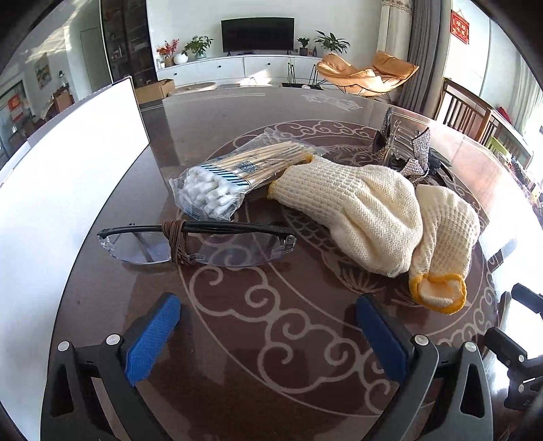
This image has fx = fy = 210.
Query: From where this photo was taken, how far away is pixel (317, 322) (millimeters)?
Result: 103
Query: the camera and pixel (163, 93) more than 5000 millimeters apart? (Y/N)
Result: N
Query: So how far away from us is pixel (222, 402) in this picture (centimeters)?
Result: 7.8
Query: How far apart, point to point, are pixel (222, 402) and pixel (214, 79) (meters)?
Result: 2.863
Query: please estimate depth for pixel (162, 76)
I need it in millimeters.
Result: 1919
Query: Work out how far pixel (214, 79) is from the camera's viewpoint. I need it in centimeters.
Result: 201.3
